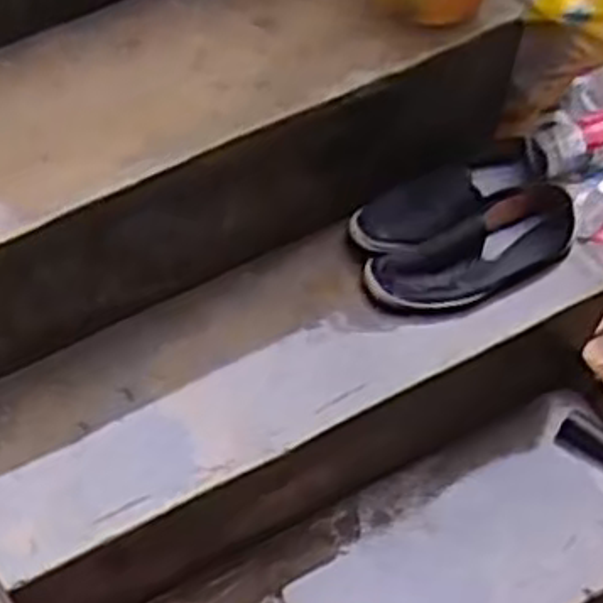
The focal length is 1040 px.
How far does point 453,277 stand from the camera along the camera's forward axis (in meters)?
1.238

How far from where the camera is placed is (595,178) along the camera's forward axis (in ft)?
4.946

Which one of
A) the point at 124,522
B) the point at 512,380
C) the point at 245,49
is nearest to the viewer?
the point at 124,522

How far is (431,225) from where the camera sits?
1.249 metres

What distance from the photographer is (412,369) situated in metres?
1.172

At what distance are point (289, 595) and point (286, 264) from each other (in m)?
0.397

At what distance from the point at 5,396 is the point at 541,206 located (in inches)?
25.94

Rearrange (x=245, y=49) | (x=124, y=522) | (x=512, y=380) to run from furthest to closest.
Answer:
(x=512, y=380), (x=245, y=49), (x=124, y=522)

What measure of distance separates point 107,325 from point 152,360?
0.065 metres

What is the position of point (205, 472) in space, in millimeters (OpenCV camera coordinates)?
(-100, 178, 1074)

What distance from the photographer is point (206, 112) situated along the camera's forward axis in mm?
1093

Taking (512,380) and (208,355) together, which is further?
(512,380)

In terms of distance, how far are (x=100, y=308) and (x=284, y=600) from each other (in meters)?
0.418

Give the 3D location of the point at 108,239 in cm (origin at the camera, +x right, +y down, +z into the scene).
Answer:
(-19.8, -6.4, 107.2)

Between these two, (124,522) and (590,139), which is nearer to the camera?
(124,522)

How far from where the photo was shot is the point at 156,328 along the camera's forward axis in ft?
3.855

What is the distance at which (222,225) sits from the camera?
3.860 ft

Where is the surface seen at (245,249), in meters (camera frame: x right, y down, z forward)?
(-0.066, -0.060, 1.227)

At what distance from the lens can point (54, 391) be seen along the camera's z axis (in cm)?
111.6

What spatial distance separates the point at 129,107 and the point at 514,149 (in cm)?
46.8

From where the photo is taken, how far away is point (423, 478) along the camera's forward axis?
1.328m

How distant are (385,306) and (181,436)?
286mm

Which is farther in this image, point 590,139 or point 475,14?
point 590,139
